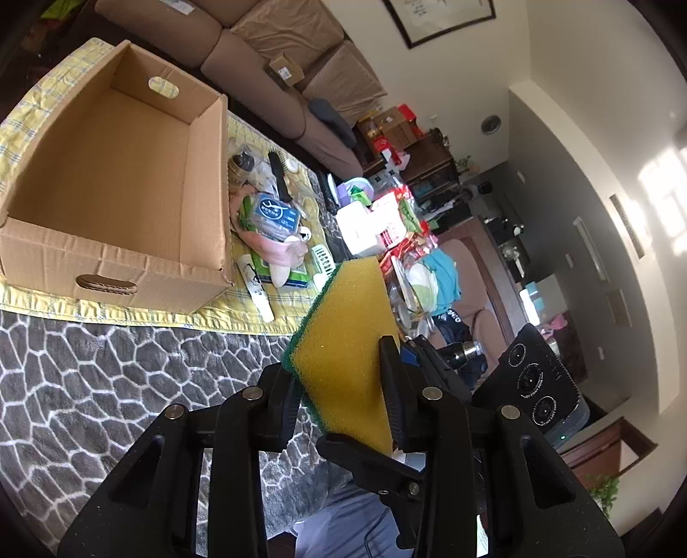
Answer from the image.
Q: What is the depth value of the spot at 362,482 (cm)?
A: 10 centimetres.
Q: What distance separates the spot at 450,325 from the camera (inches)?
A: 69 inches.
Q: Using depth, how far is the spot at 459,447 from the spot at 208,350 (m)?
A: 0.29 metres.
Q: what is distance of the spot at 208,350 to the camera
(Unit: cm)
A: 28 centimetres.
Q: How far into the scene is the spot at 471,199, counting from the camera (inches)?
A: 127 inches.
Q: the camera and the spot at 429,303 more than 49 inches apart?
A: Yes.
